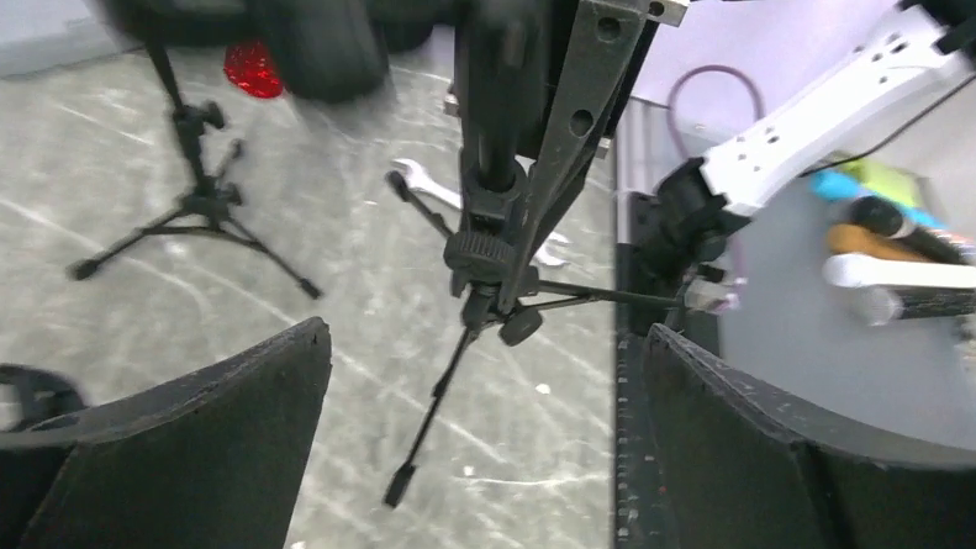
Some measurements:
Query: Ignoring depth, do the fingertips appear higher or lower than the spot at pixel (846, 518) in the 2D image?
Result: Higher.
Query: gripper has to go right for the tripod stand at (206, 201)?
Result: No.
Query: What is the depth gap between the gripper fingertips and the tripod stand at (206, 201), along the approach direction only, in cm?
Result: 24
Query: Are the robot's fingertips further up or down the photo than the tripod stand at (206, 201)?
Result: Down.
